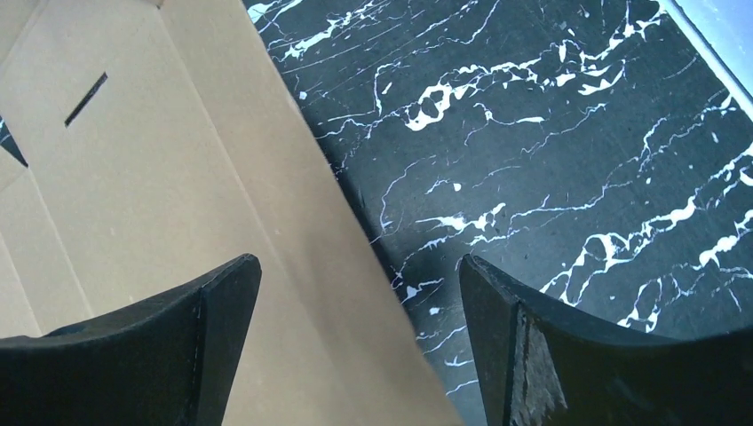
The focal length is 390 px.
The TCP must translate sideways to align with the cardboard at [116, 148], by nineteen centimetres to the left.
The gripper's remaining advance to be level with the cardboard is fifteen centimetres.
